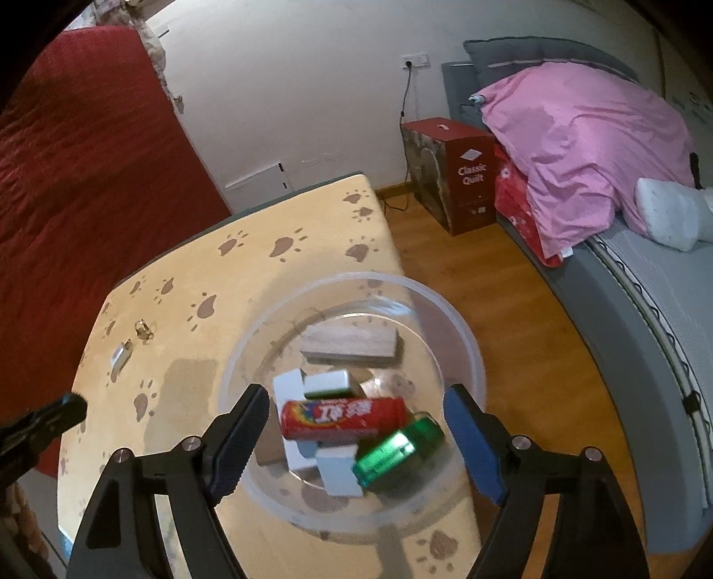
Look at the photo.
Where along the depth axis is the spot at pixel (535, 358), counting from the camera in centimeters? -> 84.8 centimetres
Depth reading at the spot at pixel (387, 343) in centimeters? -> 23.6 centimetres
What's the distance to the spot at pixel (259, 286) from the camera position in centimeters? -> 35.0 centimetres
